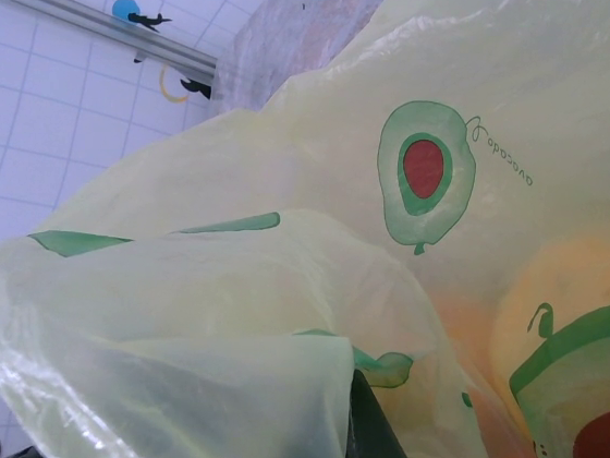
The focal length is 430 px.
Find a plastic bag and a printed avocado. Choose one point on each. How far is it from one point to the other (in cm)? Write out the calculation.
Plastic bag: at (487, 135), depth ≈ 22.0 cm
Printed avocado: at (427, 166), depth ≈ 24.3 cm
Offset across the image ≈ 2.9 cm
Depth offset = 24.3 - 22.0 = 2.3 cm
Distance = √(offset across the image² + depth offset²) = √(2.9² + 2.3²) = 3.7 cm
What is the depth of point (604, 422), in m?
0.151
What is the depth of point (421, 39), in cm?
24.6
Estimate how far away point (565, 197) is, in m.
0.187
